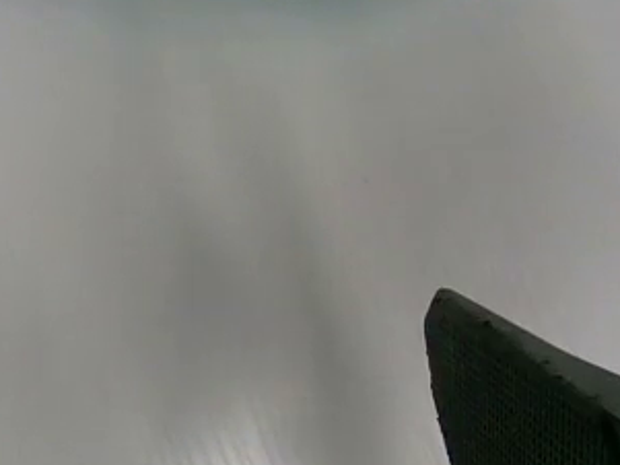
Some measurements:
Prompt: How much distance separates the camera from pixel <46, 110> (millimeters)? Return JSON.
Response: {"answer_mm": 299}

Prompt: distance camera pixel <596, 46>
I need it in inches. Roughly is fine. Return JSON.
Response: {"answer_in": 11}

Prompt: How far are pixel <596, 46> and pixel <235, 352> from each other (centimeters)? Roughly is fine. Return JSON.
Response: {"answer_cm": 16}

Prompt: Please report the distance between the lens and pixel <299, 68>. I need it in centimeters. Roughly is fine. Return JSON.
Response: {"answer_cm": 30}

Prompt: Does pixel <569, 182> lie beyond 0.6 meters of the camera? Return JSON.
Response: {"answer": false}

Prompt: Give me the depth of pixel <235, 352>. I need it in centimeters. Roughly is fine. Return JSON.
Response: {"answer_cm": 28}

